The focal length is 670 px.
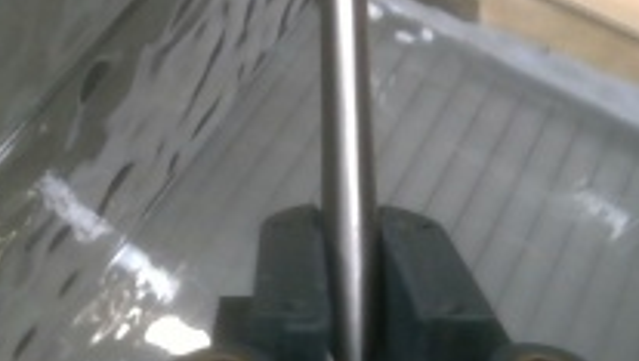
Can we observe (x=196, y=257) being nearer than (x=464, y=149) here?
Yes

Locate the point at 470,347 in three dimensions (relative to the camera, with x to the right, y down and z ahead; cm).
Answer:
(1.7, 1.9, 7.5)

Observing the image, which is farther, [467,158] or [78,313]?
[467,158]

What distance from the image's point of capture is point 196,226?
19.4 centimetres

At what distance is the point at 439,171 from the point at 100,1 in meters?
0.112

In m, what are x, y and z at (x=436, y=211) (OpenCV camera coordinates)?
(0.036, 0.010, 0.208)

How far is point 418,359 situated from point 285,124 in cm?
14.1

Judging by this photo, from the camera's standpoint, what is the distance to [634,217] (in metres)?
0.215

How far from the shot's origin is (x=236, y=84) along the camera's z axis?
208mm

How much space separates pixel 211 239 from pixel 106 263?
30mm

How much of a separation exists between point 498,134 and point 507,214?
1.13 inches

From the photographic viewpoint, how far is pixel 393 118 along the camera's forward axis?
0.221 meters

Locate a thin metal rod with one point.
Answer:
(341,124)

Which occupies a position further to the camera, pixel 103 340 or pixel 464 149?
pixel 464 149

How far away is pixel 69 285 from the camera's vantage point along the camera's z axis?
17.7 cm

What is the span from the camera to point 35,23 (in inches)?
6.04

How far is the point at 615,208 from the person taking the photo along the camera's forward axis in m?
0.216

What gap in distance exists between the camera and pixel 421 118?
222 mm
